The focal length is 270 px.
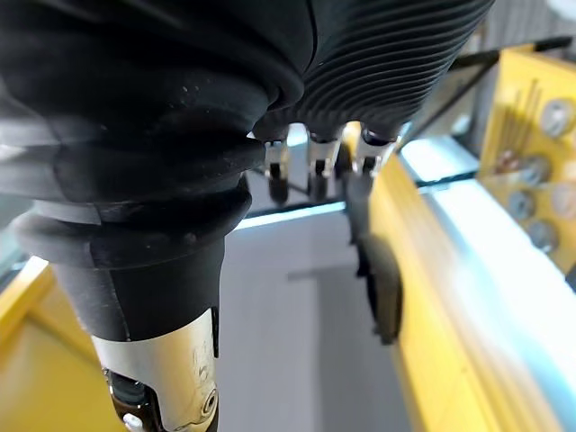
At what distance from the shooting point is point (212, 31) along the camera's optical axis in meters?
0.045

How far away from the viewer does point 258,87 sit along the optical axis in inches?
2.42

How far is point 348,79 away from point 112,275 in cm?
8.7

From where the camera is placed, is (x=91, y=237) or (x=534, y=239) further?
(x=534, y=239)

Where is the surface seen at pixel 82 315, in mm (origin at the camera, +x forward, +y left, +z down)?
(71, 52, 23)

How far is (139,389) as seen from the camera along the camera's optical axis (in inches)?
3.11

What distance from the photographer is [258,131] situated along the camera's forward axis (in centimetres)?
12.5

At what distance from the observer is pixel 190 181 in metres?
0.056

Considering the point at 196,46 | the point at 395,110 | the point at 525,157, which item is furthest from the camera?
the point at 525,157

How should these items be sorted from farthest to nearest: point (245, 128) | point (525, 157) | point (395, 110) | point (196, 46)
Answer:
point (525, 157) > point (395, 110) > point (245, 128) > point (196, 46)

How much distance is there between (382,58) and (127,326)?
0.102 meters

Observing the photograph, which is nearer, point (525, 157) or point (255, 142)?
point (255, 142)

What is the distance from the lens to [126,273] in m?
0.062

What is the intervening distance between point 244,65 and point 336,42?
0.030m

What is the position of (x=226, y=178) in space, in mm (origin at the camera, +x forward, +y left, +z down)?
(70, 14, -12)

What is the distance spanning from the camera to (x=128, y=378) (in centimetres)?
7.8

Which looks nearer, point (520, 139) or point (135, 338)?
point (135, 338)

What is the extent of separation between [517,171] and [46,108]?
38.08 inches

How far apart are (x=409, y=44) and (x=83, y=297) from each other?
0.106m

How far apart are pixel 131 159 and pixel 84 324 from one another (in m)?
0.052

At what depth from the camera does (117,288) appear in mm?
64

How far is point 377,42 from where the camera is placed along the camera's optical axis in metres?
0.072

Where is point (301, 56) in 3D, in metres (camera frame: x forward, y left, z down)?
(0.064, -0.005, -0.040)
